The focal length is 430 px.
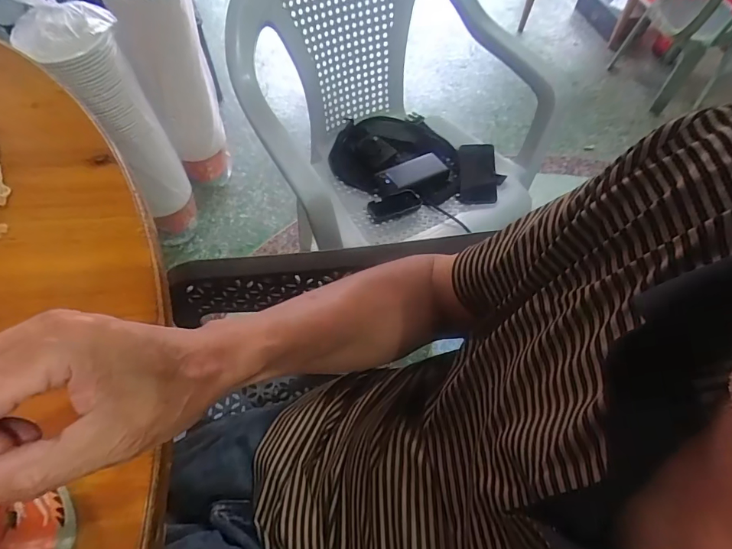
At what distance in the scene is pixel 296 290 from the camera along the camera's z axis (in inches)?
20.56

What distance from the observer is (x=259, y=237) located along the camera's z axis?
1315 millimetres

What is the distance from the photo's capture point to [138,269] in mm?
386

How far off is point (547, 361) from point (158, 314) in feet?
1.002

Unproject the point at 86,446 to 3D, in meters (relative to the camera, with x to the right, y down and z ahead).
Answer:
(-0.123, 0.076, 0.191)

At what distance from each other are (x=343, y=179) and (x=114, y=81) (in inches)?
18.89

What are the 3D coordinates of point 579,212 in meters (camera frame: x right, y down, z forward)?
(0.132, -0.038, 0.268)

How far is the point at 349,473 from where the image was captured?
1.222 ft

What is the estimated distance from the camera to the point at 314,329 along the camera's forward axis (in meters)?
0.308

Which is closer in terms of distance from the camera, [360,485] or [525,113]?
[360,485]

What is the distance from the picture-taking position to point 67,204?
0.418 meters

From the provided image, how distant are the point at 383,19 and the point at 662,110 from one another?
4.394ft

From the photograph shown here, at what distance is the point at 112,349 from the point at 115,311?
197 millimetres

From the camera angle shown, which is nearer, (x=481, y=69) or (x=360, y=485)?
(x=360, y=485)

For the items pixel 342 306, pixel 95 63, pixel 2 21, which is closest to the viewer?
pixel 342 306

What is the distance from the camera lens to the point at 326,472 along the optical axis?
0.408 m

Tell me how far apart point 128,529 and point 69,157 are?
1.193 feet

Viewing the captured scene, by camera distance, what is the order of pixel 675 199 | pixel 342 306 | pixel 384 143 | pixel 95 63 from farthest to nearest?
pixel 384 143
pixel 95 63
pixel 342 306
pixel 675 199

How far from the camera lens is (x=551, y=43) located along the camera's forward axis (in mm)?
1923

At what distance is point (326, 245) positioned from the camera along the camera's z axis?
71.9cm

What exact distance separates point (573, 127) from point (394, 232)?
113.4 centimetres

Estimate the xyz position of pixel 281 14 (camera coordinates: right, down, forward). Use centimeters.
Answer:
(-14.5, -44.8, 74.6)

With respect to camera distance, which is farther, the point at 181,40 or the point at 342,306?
the point at 181,40
